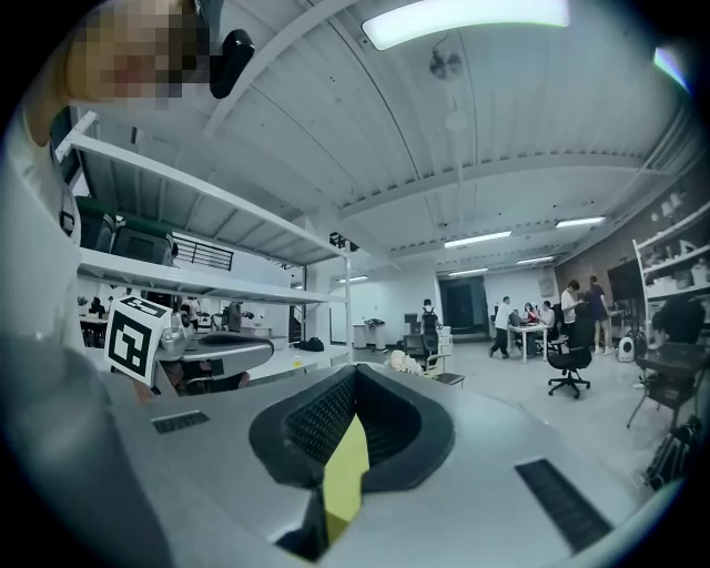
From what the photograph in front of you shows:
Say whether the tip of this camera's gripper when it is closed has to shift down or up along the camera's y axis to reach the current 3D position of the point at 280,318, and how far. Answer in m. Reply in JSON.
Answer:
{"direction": "down", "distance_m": 0.793}

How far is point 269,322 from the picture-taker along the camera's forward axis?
3.734 meters

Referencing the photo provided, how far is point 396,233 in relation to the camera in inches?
128.60

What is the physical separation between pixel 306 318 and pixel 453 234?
3326 mm

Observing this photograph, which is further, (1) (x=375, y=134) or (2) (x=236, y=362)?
(1) (x=375, y=134)

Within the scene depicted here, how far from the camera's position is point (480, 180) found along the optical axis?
4.841 feet

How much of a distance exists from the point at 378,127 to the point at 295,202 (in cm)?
126.4

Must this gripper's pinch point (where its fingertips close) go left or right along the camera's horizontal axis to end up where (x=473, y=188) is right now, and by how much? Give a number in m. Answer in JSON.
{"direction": "right", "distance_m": 1.620}

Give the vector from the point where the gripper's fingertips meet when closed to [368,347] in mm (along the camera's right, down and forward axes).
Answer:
(375, 1898, 4698)

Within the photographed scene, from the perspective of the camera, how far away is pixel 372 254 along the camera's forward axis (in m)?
3.520

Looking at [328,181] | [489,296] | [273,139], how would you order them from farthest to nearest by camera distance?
1. [489,296]
2. [328,181]
3. [273,139]

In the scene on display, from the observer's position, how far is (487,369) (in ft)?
8.637

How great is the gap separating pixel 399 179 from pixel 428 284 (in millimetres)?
3390

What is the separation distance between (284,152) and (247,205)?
3.824 ft

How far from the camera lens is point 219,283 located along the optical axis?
627mm

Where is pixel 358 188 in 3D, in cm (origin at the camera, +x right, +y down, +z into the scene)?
(3.0, -124.7, 203.2)

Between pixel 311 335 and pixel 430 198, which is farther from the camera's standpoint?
pixel 430 198

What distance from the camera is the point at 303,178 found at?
1.807 metres

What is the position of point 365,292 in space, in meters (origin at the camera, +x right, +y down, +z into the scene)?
(0.279, 0.302, 5.171)

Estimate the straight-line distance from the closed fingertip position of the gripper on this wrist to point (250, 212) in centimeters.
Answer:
98.8

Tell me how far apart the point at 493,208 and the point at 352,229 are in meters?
2.431

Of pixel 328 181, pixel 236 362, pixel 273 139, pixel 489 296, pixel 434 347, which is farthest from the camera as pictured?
pixel 489 296

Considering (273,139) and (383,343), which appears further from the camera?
(383,343)

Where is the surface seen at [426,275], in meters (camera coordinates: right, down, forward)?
(2.028, -0.201, 4.638)

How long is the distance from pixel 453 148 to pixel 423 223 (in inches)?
61.83

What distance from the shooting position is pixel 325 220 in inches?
83.56

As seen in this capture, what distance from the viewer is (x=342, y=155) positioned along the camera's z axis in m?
1.532
